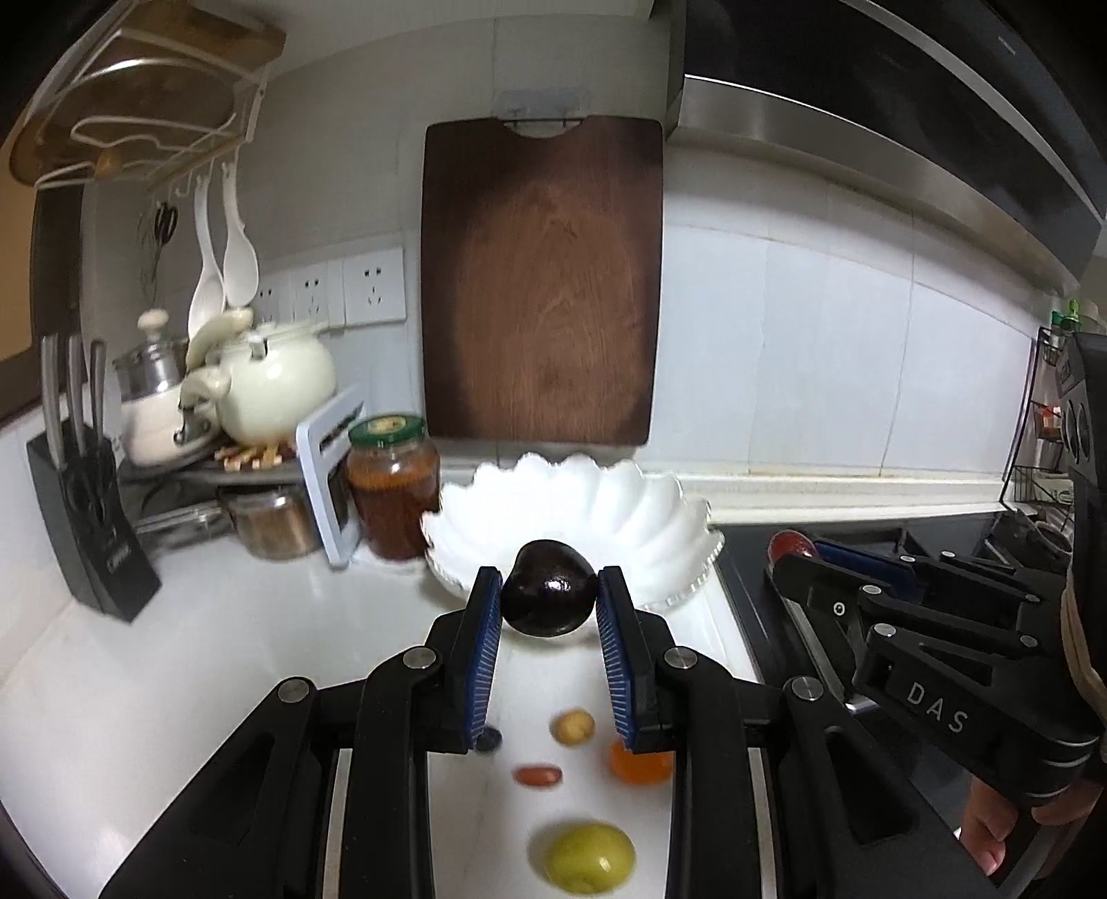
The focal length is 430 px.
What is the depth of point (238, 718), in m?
0.23
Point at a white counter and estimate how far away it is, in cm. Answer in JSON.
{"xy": [243, 657], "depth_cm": 29.1}
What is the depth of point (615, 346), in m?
0.45
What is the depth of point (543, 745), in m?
0.25
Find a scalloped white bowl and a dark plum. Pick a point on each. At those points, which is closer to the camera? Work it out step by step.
Scalloped white bowl: at (644, 512), depth ≈ 48.5 cm
Dark plum: at (551, 588), depth ≈ 11.3 cm
Compare the depths: 11.3 < 48.5
Answer: dark plum
